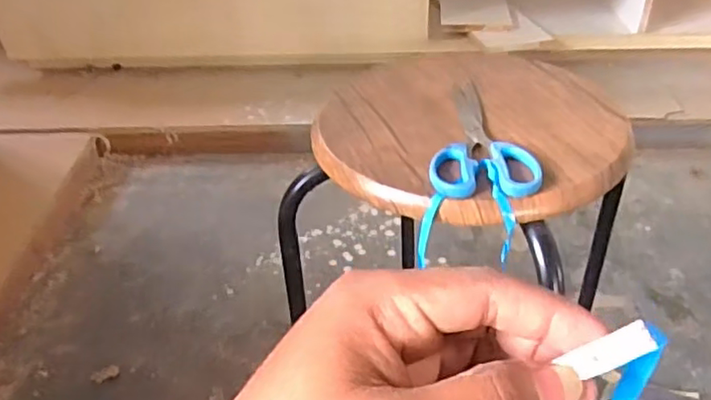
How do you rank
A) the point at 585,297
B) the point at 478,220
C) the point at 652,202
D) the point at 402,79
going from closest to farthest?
1. the point at 478,220
2. the point at 402,79
3. the point at 585,297
4. the point at 652,202

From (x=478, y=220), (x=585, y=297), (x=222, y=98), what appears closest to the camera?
(x=478, y=220)

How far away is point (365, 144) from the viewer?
0.563 meters

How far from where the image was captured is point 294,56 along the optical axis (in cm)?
154.3

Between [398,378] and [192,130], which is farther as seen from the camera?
[192,130]

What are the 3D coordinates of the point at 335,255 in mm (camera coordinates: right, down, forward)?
(-35, 98, 1109)

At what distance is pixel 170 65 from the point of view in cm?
163.0

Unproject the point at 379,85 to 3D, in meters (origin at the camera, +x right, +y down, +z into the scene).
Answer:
(0.025, -0.122, 0.674)

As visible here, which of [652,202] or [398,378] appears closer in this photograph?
[398,378]

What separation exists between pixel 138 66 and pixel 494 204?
1.364 m

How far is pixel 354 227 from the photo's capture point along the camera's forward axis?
1154mm

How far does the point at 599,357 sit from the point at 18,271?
3.558 ft

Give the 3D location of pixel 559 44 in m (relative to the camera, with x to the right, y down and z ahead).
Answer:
(0.474, -0.362, 1.469)

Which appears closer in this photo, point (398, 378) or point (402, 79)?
point (398, 378)

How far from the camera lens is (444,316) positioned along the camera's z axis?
187 mm

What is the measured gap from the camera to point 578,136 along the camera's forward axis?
0.551m

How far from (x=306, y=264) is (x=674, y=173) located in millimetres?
744

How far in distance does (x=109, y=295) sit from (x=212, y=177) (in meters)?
0.373

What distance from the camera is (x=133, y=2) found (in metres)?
1.506

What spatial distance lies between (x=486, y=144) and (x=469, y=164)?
4.3 cm

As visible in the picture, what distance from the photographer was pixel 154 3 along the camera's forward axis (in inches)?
59.27

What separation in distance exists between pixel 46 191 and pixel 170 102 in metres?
0.464

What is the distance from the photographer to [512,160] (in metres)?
0.515
